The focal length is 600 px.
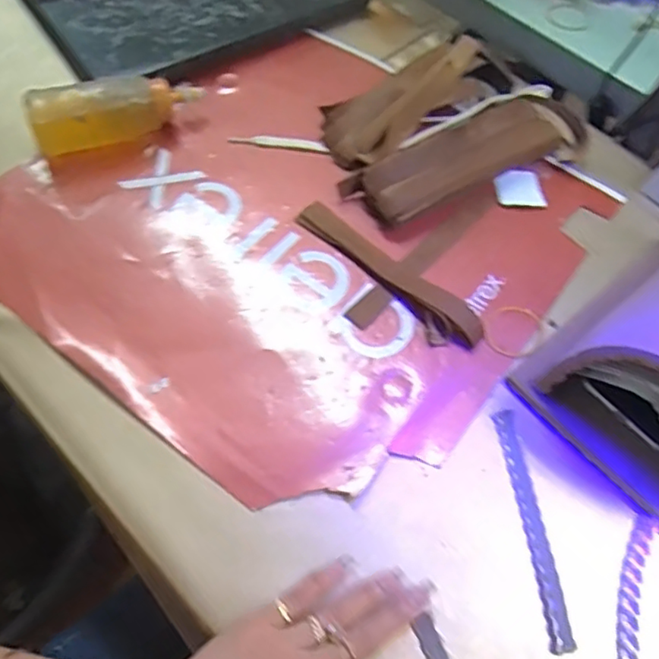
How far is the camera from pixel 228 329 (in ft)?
1.431

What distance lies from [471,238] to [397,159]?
0.089 meters

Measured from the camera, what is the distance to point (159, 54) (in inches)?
21.86

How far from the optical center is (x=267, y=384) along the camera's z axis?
416 millimetres

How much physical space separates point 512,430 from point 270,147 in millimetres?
308

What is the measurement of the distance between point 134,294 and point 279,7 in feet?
1.139

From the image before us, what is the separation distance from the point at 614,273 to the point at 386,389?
218mm

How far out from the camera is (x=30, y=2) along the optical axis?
1.859ft

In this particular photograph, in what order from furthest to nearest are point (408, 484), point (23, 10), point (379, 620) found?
point (23, 10) → point (408, 484) → point (379, 620)

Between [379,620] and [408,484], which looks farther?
[408,484]

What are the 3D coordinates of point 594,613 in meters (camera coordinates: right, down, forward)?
(0.158, 0.170, 0.360)

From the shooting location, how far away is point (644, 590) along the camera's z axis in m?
0.366

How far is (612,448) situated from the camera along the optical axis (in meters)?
0.404

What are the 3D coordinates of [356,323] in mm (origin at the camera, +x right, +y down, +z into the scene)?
(20, -5, 448)

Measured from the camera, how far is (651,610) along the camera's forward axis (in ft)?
1.182

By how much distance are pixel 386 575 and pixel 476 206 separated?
306 millimetres

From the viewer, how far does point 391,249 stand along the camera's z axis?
0.485 m

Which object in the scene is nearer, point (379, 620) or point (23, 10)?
point (379, 620)

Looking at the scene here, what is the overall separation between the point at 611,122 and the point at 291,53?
317 millimetres

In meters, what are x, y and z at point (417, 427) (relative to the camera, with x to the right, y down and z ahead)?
(0.060, 0.066, 0.410)

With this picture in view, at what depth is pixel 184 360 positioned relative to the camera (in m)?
0.423

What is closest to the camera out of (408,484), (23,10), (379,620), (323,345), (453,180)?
(379,620)
